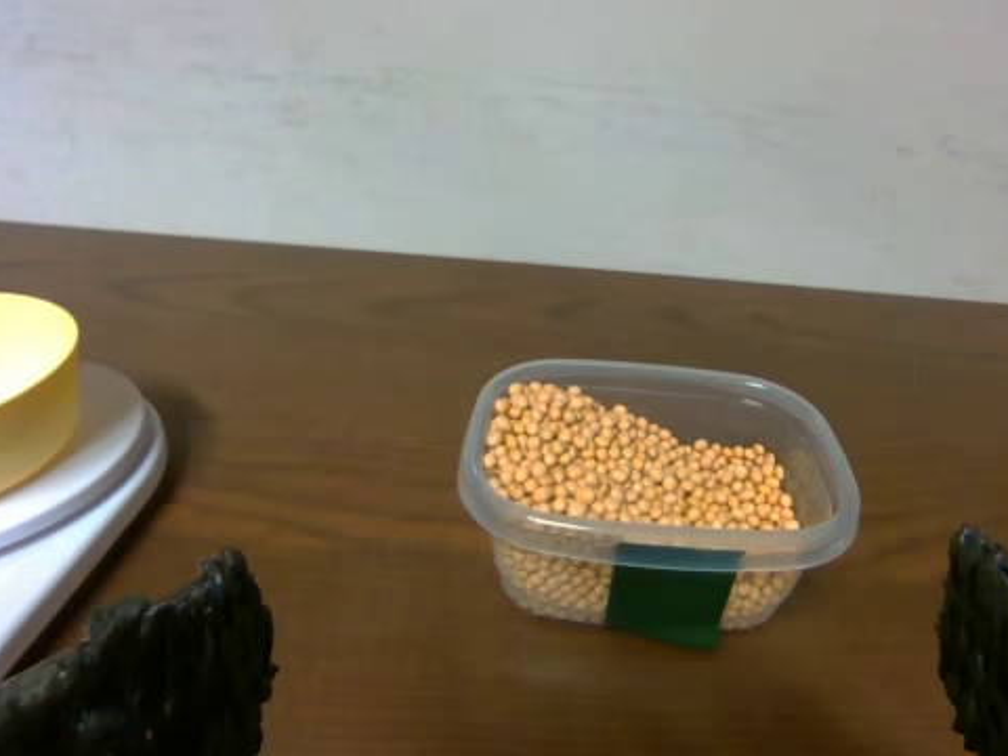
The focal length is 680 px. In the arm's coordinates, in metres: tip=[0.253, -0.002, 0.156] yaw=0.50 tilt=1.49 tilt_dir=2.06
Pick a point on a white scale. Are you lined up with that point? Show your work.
White scale: pixel (13, 549)
Going straight down, the gripper lands: below the image
Error right in the image ~ -0.218 m
Error up in the image ~ 0.134 m
Image right, in the arm's axes = (cos(yaw), sin(yaw)) = (cos(0.50), sin(0.50)) = (0.878, 0.479)
Image up, in the arm's axes = (-sin(yaw), cos(yaw)) = (-0.479, 0.878)
Move = error right * image right + error up * image up = -0.218 * (0.878, 0.479) + 0.134 * (-0.479, 0.878) = (-0.256, 0.013) m
Target = tip + move = (0.253, -0.002) + (-0.256, 0.013) = (-0.003, 0.011) m
Distance to move = sqrt((-0.256)**2 + 0.013**2) = 0.256 m
Lined up (within 0.02 m)? 0.256 >= 0.02, so no
